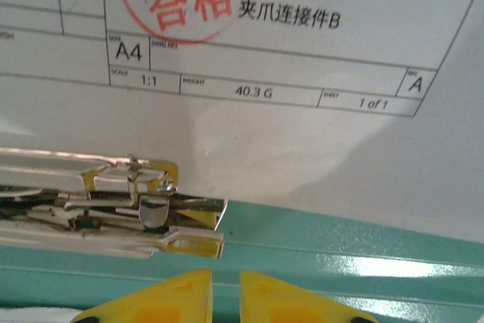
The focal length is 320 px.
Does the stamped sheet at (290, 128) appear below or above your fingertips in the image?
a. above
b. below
a
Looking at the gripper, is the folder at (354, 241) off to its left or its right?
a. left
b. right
b
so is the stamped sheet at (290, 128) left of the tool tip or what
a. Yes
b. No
b
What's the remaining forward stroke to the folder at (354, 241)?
9 millimeters
